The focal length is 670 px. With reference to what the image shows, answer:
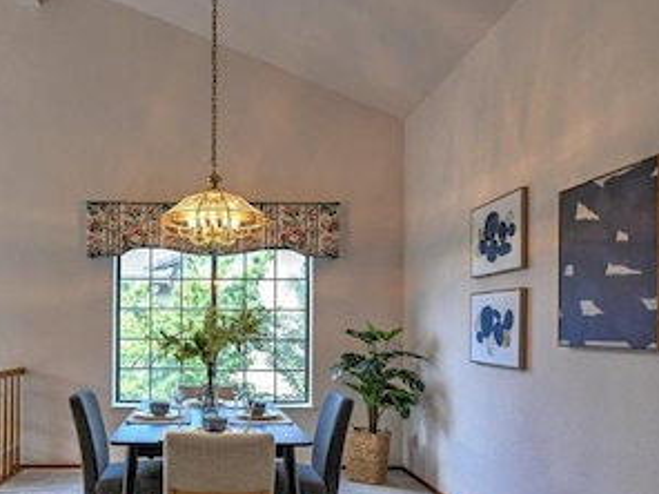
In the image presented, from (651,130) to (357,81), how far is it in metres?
2.91

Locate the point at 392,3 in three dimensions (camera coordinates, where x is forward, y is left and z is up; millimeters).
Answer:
(4293, -331, 1412)

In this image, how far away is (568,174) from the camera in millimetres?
3414

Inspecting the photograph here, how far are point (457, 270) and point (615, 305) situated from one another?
1811 mm

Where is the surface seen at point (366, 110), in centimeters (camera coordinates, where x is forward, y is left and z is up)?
(588, -26, 110)

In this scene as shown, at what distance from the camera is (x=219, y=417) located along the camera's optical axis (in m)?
3.21

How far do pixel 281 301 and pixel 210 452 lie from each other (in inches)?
133

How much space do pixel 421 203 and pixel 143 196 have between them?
2203 mm

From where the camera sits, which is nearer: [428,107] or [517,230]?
[517,230]

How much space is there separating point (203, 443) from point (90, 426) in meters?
1.04

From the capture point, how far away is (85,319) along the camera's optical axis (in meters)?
5.24

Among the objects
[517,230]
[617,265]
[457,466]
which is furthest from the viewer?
[457,466]

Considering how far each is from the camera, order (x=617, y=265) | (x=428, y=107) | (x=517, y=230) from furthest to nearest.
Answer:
(x=428, y=107)
(x=517, y=230)
(x=617, y=265)

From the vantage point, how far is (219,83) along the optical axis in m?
5.65

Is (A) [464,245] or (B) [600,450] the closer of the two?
(B) [600,450]

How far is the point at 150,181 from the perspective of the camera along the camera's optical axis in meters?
5.45

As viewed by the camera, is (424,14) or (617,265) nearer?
(617,265)

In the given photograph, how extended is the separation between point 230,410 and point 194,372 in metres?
1.86

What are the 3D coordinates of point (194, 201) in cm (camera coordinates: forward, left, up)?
(355, 73, 24)

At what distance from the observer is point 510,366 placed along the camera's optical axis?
3822 mm

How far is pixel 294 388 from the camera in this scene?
5644 millimetres

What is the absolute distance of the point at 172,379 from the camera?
17.9 ft

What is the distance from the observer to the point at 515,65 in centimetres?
400
